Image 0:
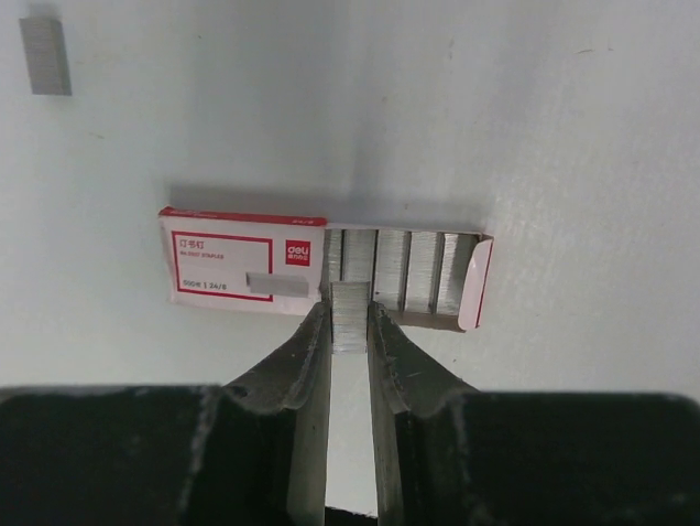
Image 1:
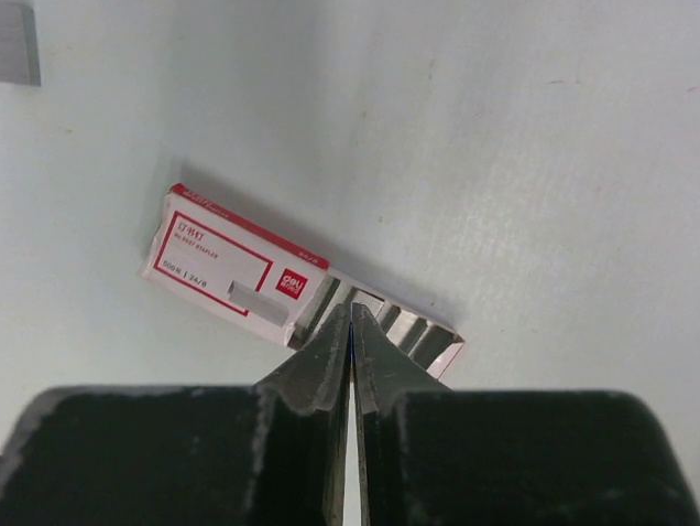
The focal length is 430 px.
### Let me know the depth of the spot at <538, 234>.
168 mm.

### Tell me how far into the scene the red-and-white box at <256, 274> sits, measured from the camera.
168 mm.

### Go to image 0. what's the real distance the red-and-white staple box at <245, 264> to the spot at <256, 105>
61 mm.

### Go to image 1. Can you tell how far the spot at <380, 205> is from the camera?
168 mm.

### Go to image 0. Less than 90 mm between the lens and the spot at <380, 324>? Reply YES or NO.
NO.

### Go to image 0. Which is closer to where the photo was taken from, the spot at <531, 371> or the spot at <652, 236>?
The spot at <652, 236>.

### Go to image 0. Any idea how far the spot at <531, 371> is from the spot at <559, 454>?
171 mm.

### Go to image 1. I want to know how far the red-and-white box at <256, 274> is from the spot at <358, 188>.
52 mm.

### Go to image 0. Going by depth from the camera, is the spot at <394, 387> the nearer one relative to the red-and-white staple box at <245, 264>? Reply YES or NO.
YES.

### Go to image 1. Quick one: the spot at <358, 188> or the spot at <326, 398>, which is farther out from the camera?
The spot at <358, 188>.

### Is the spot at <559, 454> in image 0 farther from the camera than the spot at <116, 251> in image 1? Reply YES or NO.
NO.

